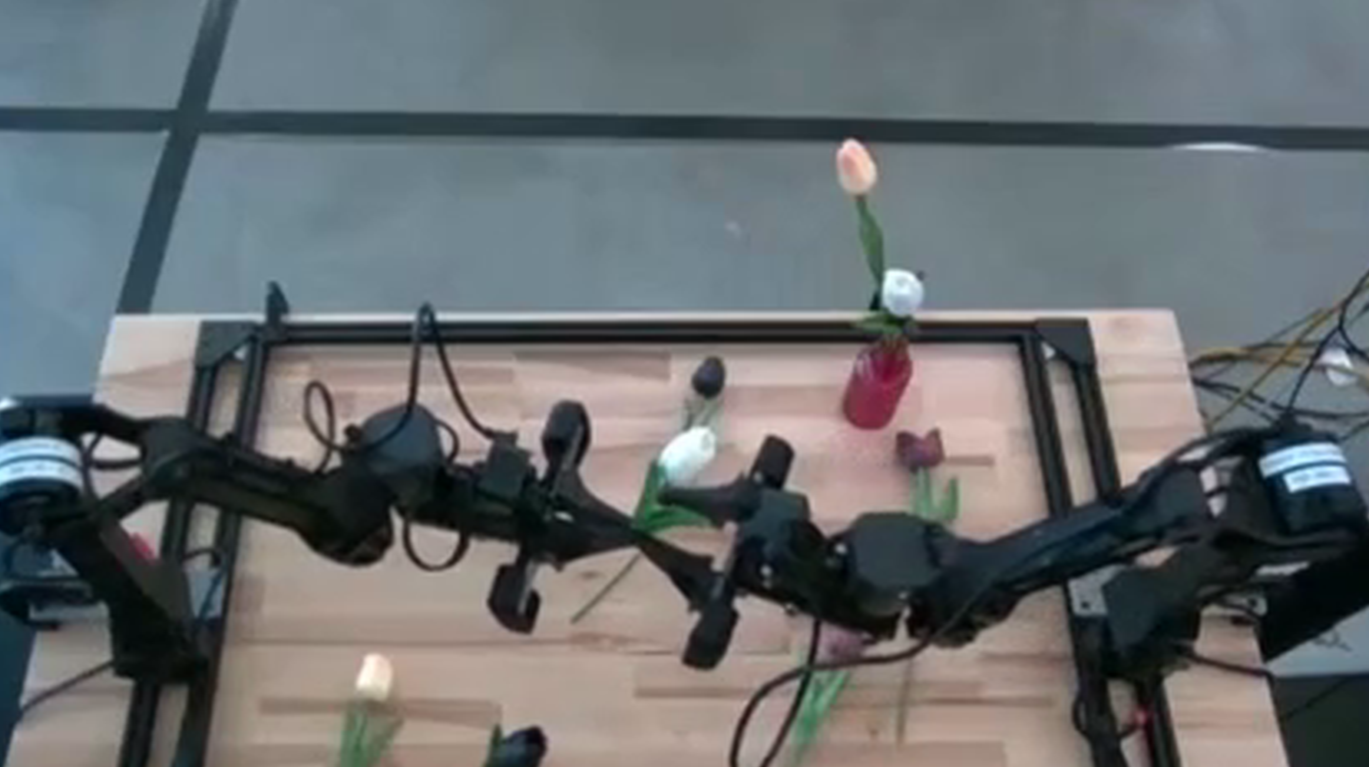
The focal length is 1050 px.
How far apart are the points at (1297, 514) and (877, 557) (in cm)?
26.4
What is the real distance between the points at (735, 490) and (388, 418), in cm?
27.1
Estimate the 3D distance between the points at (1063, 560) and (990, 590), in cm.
5.7
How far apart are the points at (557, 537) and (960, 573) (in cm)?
30.8
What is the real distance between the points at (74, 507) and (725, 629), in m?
0.45
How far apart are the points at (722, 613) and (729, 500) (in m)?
0.10
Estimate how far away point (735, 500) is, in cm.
81.7
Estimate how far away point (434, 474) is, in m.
0.82
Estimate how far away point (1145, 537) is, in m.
0.69
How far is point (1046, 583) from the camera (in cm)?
76.3
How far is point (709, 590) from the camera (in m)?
0.79
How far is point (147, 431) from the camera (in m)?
0.73
